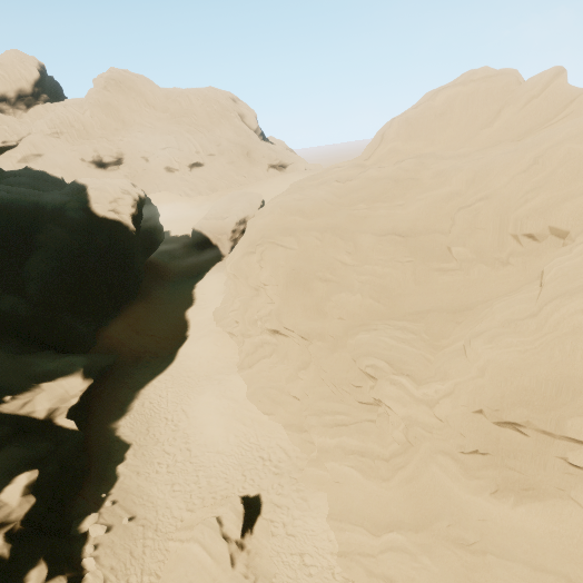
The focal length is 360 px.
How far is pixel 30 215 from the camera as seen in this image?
31.5m

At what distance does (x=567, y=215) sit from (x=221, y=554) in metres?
17.1

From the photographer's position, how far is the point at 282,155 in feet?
231

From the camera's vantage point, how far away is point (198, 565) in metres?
12.9

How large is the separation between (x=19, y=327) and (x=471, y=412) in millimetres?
31244

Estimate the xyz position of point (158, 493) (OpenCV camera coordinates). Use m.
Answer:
(-6.47, 9.85, 17.25)

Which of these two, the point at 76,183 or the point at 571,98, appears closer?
the point at 571,98

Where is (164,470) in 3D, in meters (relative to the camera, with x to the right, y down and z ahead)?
(-6.69, 9.39, 18.61)

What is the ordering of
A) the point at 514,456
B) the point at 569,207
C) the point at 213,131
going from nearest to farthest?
the point at 514,456 < the point at 569,207 < the point at 213,131

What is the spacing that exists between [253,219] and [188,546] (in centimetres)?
1662

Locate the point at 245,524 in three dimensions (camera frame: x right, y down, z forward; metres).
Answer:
(-1.87, 9.49, 14.40)

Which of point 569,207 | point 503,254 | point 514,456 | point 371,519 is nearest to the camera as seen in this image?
point 514,456

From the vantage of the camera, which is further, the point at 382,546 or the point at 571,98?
the point at 571,98

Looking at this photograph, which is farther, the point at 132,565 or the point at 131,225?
the point at 131,225

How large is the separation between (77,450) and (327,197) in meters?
18.9

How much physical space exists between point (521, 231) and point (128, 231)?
30.1m

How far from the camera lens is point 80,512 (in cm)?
1599

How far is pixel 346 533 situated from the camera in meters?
13.4

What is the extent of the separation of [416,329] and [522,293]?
4.14 metres

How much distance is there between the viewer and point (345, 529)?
1352cm

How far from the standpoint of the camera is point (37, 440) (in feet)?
57.1

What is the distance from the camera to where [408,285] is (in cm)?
1636

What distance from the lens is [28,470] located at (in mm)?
15296
